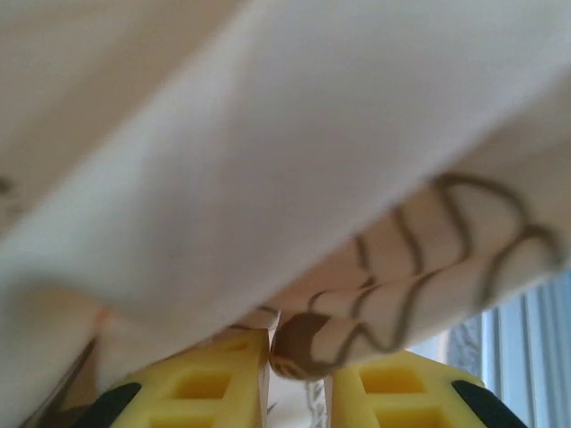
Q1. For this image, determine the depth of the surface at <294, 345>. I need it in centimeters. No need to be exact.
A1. ~7 centimeters

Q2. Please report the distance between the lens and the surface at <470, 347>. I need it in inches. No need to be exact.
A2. ~8 inches

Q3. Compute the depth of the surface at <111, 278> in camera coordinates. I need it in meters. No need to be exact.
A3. ~0.06 meters

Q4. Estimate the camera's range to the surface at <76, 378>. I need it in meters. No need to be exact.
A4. ~0.07 meters

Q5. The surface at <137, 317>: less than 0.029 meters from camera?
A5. No

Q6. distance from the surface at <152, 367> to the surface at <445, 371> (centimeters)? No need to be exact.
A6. ~6 centimeters

